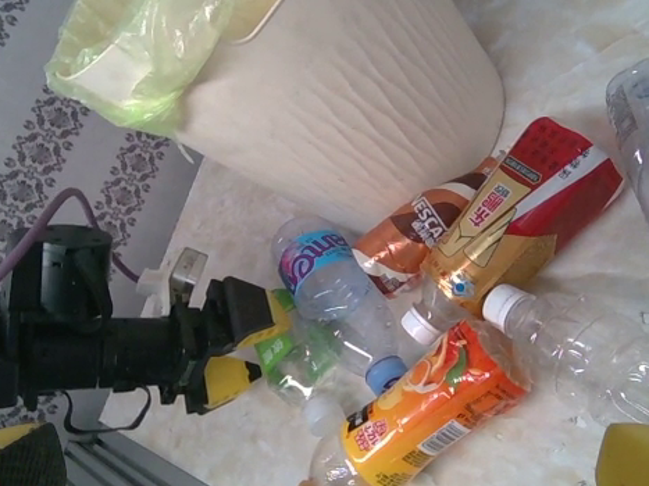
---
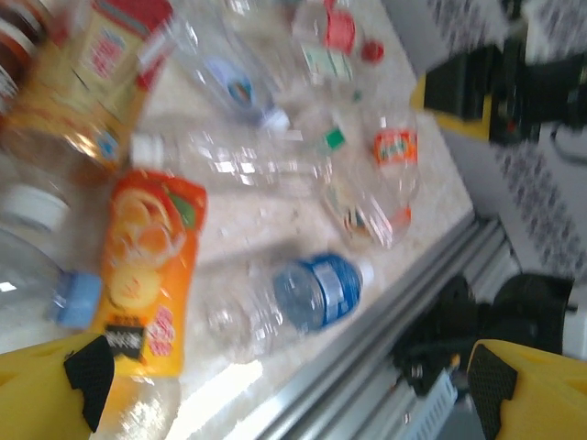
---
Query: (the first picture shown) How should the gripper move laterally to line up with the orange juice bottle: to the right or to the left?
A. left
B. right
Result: B
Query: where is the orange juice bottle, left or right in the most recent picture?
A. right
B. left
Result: B
